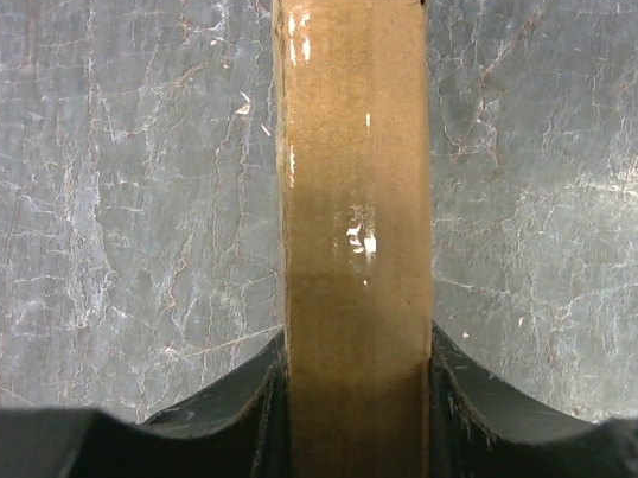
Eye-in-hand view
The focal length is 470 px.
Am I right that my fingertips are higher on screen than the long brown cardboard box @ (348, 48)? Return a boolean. False.
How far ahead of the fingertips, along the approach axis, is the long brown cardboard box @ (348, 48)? I'd say 1.9 centimeters.
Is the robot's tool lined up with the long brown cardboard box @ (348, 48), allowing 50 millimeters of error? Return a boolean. False
